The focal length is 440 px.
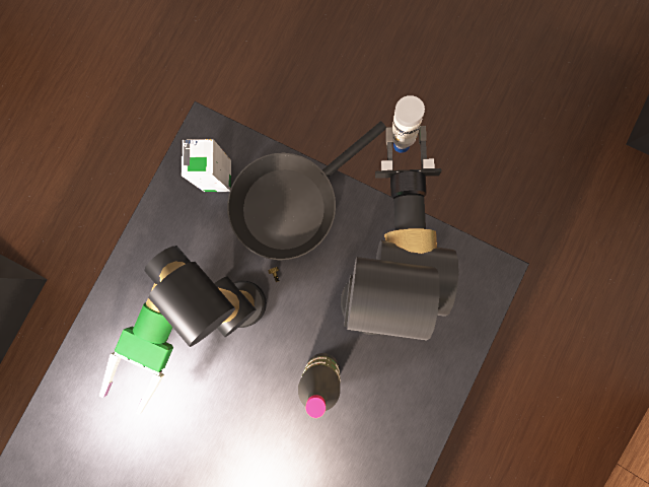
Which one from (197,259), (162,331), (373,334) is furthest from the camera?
(197,259)

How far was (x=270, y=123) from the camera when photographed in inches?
67.61

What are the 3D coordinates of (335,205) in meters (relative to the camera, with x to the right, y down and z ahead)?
(0.023, -0.083, 0.956)

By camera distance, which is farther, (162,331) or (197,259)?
(197,259)

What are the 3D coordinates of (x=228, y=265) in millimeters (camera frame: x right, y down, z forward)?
(-219, 50, 995)

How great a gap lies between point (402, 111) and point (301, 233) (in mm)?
416

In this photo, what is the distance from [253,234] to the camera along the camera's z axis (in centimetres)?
99.7

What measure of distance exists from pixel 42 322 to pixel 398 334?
1.602m

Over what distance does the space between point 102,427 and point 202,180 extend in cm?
59.4

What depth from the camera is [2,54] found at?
178.4 cm

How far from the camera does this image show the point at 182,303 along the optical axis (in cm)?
55.4

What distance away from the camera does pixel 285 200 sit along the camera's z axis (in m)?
1.002

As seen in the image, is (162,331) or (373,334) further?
(373,334)

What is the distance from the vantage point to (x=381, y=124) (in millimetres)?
941

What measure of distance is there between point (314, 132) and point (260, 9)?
56.3 centimetres

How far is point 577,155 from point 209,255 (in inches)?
56.94

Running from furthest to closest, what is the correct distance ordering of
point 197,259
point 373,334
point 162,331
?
point 197,259
point 373,334
point 162,331

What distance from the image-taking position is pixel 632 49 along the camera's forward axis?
5.580ft

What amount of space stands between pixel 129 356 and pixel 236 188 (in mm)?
410

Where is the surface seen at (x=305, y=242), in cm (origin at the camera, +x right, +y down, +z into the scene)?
(-4.3, -0.1, 98.9)

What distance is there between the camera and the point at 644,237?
162.6 cm

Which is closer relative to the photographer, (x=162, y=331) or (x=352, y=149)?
(x=162, y=331)

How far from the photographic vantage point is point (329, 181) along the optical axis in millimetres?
962
